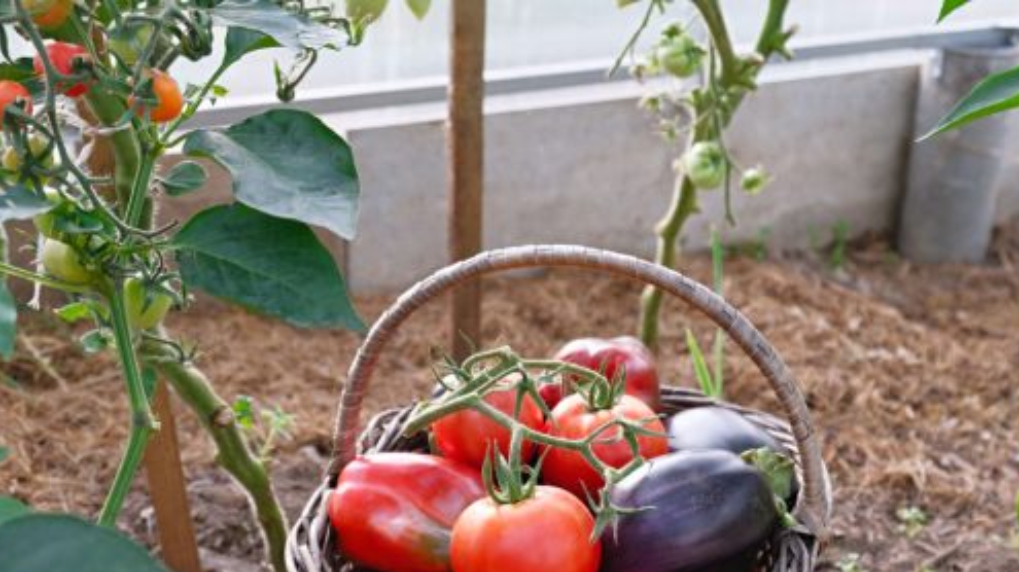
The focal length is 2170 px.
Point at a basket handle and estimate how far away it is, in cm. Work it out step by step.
Pixel: (604, 266)
Endpoints: (381, 315), (793, 381)
Span in the image = sqrt((793 - 381)^2 + (381 - 315)^2) = 417 px
True span ≈ 23.1 cm
Distance = focal length * true span / span in the image = 2170 * 23.1 / 417 = 120.2 cm
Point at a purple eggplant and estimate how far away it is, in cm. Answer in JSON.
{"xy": [684, 523], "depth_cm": 118.6}
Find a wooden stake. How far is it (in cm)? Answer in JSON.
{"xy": [171, 496], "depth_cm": 138.2}
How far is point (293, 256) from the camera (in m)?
1.064
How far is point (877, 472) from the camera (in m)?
1.709
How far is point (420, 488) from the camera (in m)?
1.226
